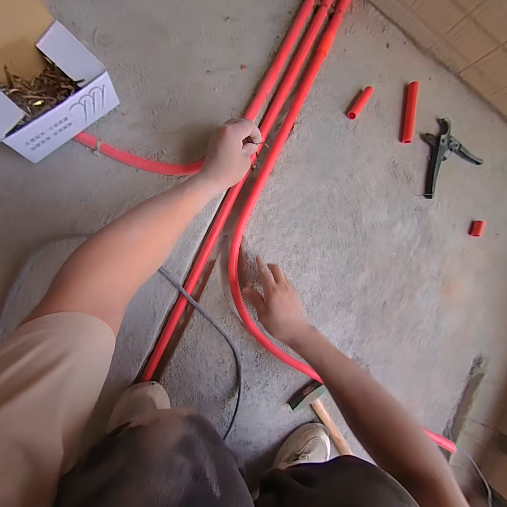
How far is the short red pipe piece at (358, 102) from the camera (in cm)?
49.2
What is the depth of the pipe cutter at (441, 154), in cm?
53.8
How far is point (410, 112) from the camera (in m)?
0.504
